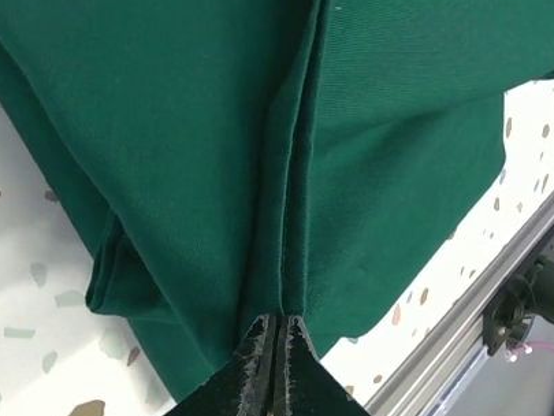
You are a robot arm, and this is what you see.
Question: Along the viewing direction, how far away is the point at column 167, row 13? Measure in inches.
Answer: Roughly 6.5 in.

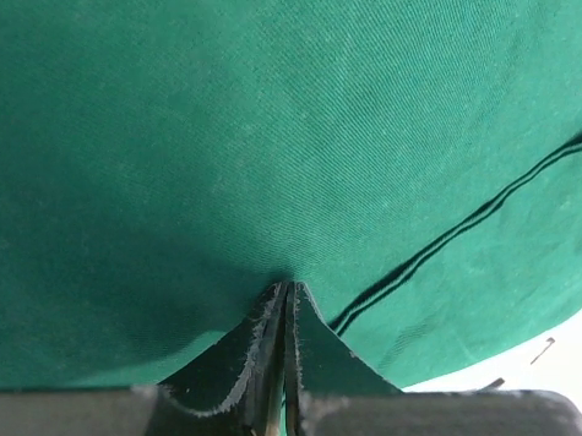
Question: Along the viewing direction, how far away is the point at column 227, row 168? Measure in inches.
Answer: Roughly 4.4 in.

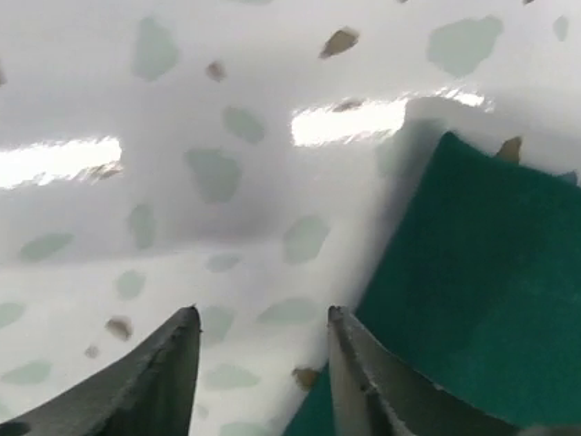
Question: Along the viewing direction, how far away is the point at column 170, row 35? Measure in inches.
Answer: Roughly 5.4 in.

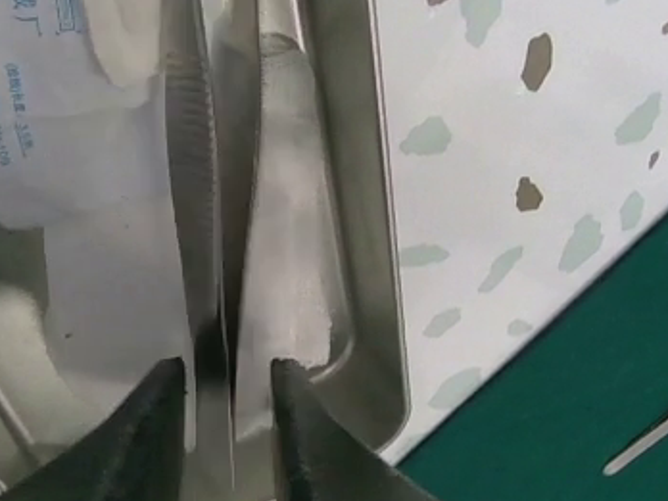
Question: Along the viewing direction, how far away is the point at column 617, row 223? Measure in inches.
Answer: Roughly 8.8 in.

